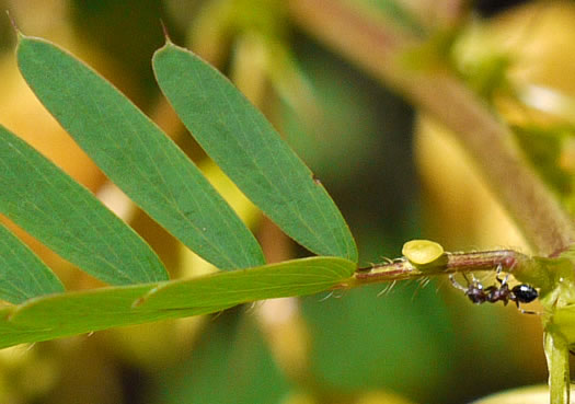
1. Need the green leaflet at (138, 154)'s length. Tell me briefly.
Roughly 1.3 cm at its longest.
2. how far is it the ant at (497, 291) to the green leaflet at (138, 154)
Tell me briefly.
Around 1.6 cm, point to point.
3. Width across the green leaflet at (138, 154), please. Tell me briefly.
roughly 0.3 cm
